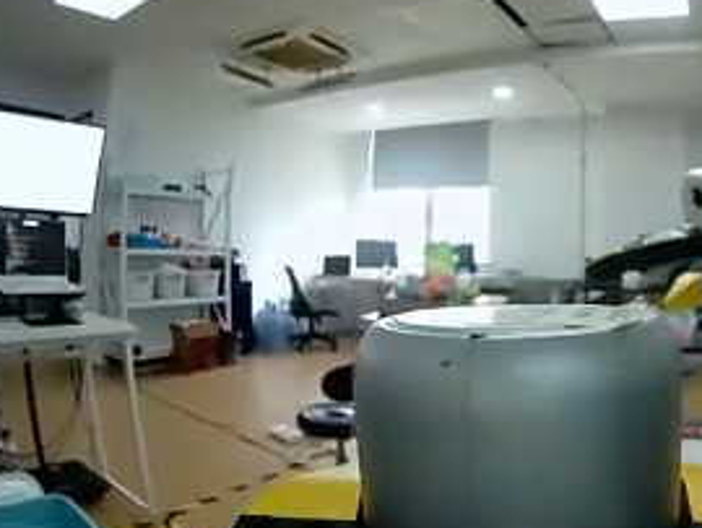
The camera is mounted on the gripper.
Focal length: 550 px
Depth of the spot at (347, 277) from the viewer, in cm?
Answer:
Approximately 579.3cm.
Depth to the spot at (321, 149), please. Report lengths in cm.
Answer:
Approximately 604.2cm.
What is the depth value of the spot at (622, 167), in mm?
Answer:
Approximately 4380mm.
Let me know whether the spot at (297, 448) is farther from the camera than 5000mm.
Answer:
No.
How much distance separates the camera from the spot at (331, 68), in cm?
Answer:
Approximately 476.6cm.
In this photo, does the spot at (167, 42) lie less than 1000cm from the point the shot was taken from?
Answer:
Yes.
